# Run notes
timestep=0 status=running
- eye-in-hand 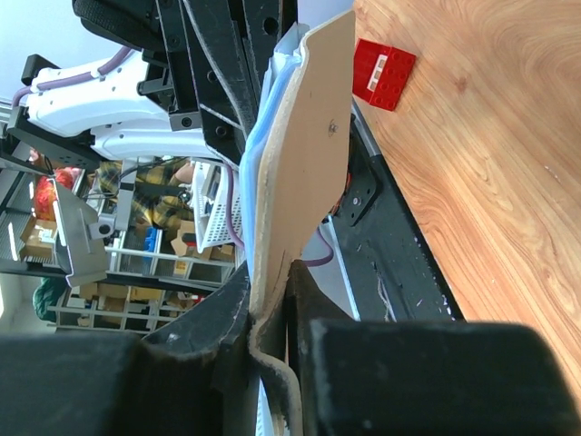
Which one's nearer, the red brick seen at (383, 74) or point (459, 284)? point (459, 284)
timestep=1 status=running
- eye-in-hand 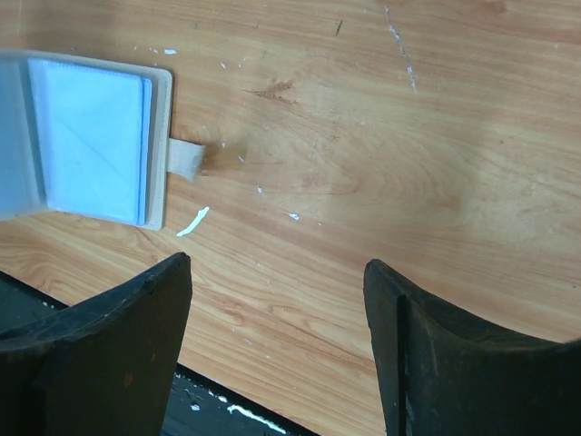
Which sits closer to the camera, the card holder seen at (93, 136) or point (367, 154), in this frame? point (367, 154)
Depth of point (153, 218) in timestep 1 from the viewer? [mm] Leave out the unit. 264
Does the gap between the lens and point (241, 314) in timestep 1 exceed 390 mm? no
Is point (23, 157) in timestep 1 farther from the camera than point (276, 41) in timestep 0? yes
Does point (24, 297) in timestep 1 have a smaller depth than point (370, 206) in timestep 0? yes
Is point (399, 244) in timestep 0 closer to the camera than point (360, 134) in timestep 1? no
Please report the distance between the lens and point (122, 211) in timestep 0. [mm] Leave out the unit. 883
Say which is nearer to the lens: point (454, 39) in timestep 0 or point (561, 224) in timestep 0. point (561, 224) in timestep 0
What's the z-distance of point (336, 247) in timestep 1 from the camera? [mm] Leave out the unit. 223
